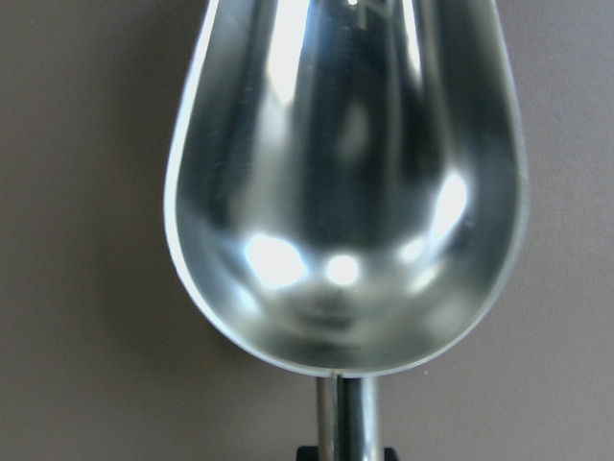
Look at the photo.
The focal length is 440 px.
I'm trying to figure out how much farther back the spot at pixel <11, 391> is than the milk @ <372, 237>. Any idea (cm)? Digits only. Not visible
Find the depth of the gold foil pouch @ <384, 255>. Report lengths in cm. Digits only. Not found
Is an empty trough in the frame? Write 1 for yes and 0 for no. 1
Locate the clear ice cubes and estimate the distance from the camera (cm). No clear ice cubes in view
